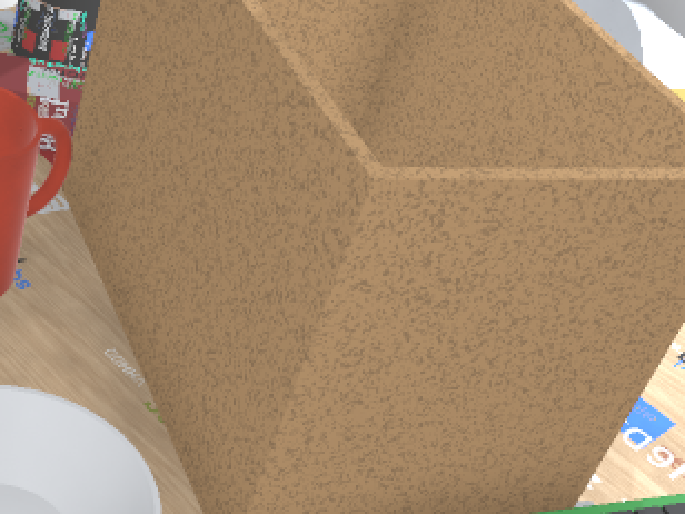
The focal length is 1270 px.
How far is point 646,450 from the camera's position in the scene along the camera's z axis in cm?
75.3

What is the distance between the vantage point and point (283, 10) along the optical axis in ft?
2.499

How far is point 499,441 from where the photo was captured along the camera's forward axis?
2.005ft

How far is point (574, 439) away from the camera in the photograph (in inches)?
25.11
